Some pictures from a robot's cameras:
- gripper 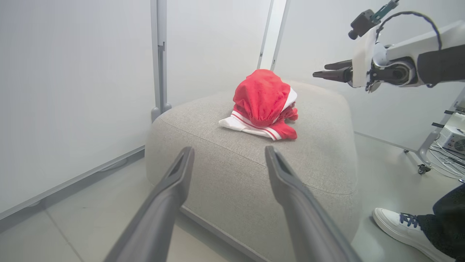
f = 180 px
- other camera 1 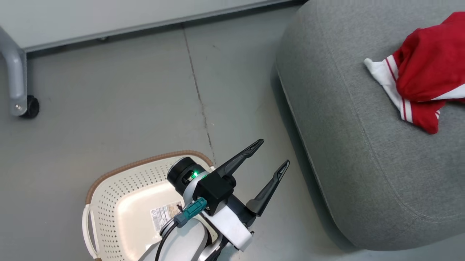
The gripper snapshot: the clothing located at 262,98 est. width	17.3 cm
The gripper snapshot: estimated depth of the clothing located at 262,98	40.3 cm
